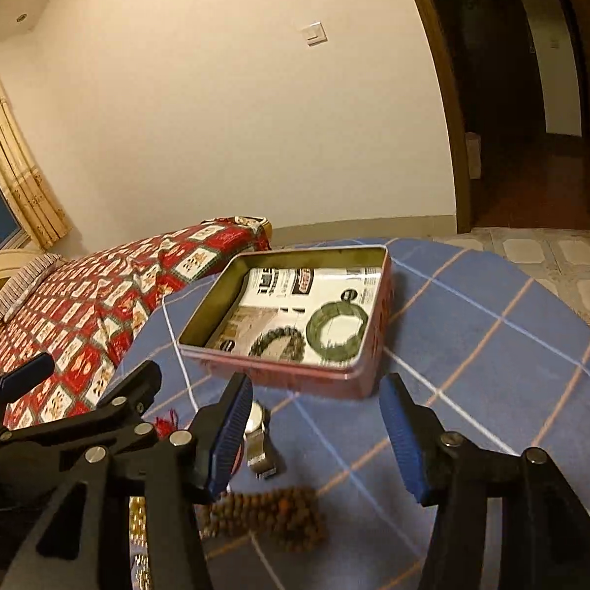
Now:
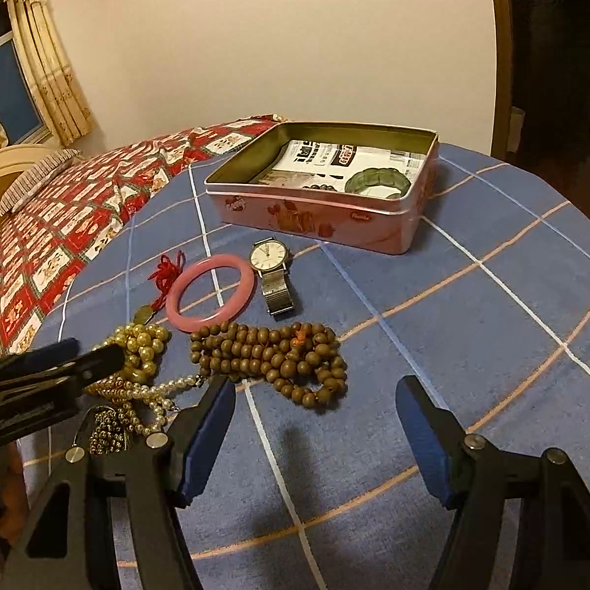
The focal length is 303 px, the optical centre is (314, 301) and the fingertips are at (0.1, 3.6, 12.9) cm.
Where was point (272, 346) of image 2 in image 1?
[264, 509]
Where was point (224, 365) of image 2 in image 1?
[230, 525]
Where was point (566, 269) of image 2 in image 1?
[528, 377]
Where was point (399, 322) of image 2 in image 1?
[367, 473]
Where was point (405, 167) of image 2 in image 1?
[363, 285]
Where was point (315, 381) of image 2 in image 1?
[303, 535]
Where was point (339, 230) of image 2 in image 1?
[306, 385]
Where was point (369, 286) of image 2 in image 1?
[339, 440]
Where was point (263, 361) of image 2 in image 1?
[259, 522]
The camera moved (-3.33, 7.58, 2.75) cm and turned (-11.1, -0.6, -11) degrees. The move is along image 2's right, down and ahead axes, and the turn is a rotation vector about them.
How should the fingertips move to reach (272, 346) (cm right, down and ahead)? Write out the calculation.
Match in image 1: (264, 509)
Lens distortion: too large to triangulate
Depth ≈ 17.2 cm
Right of the camera = (x - centre x) * depth / focal length = (272 - 314) * 17.2 / 303 = -2.4 cm
Down from the camera = (y - centre y) * depth / focal length = (346 - 301) * 17.2 / 303 = 2.6 cm
Offset = (right, down, depth) - fingertips = (-2.4, 2.6, 17.2) - (0.1, 3.6, 12.9) = (-2.5, -1.0, 4.3) cm
Between the fingers? no
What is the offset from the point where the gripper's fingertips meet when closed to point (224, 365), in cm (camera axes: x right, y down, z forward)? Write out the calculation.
Match in image 1: (230, 525)
Lens distortion: too large to triangulate
Depth ≈ 17.1 cm
Right of the camera ≈ -5.3 cm
Down from the camera ≈ 3.8 cm
Offset = (right, down, depth) - fingertips = (-5.3, 3.8, 17.1) - (0.1, 3.6, 12.9) = (-5.4, 0.2, 4.2) cm
Between the fingers? no
